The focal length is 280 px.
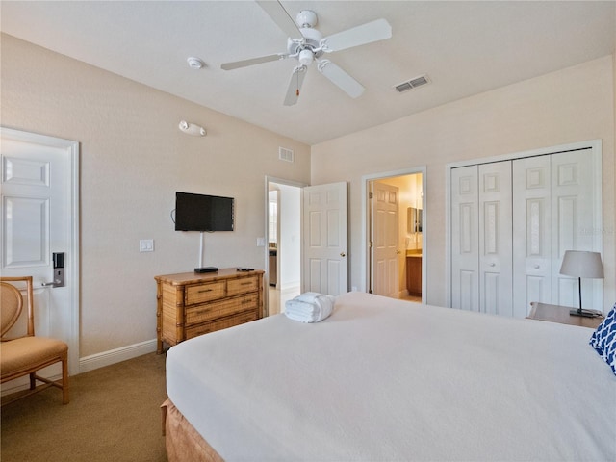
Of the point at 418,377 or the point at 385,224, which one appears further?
the point at 385,224

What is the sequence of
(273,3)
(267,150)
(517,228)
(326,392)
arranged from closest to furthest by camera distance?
(326,392) < (273,3) < (517,228) < (267,150)

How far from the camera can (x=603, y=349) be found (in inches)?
48.4

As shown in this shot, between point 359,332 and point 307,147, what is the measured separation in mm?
3795

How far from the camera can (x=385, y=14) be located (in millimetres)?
1942

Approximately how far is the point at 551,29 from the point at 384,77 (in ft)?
4.11

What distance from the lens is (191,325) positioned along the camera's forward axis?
8.56 feet

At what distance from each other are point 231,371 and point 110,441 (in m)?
1.26

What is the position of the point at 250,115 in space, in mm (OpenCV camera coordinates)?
(-735, -1489, 3549)

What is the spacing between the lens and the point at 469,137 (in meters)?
3.15

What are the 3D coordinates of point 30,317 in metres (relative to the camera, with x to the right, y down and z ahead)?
(-2.11, 0.66, 2.10)

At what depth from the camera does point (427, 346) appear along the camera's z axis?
4.42 ft

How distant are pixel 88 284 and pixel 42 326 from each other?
17.0 inches

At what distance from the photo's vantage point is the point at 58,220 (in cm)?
237

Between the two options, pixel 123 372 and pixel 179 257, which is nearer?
pixel 123 372

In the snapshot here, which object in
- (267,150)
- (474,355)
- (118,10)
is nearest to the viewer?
(474,355)

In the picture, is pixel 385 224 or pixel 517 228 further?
pixel 385 224

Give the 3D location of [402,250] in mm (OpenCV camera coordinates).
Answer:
(1779, 370, 5188)

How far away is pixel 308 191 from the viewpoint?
181 inches

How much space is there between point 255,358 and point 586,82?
141 inches

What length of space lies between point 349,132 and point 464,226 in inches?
83.4

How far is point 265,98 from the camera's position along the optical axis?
10.2 ft

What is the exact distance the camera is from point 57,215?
2359 millimetres
